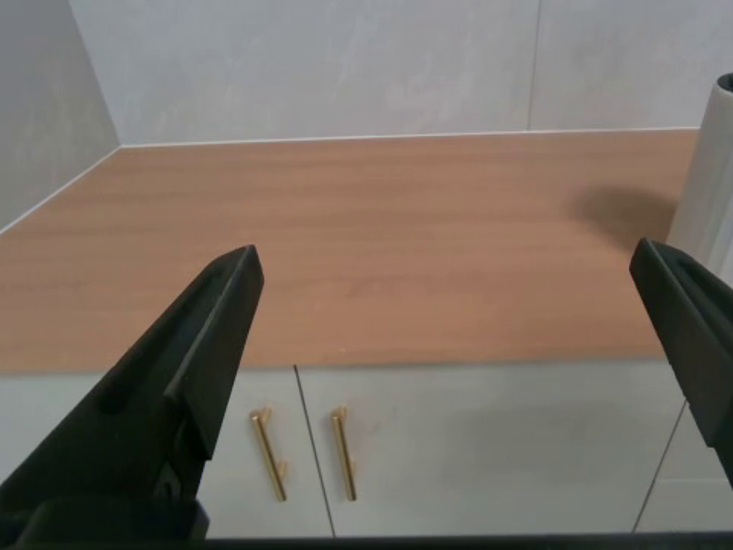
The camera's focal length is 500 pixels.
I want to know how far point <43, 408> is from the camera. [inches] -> That's 20.0 in.
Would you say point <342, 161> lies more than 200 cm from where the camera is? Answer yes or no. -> No.
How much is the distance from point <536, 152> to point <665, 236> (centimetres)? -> It's about 32.6 cm.
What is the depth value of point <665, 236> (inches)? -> I'd say 22.7 in.
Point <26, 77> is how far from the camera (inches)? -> Looks like 30.0 in.
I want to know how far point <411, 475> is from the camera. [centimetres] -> I'd estimate 57.6 cm.
